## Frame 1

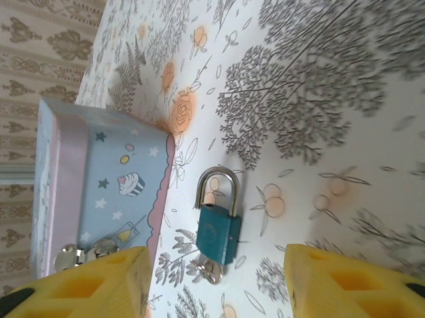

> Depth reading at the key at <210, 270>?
13.7 centimeters.
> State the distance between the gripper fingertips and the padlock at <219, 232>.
3.7 centimeters.
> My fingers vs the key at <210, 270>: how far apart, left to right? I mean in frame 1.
Left by 0.3 centimeters.
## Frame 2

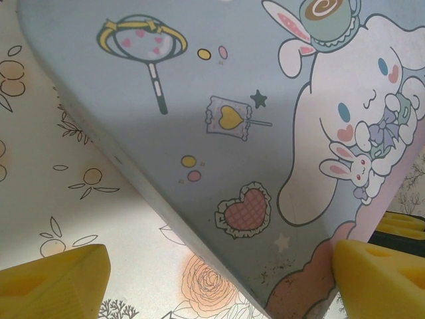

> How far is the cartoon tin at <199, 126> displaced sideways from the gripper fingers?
Left by 0.6 centimeters.
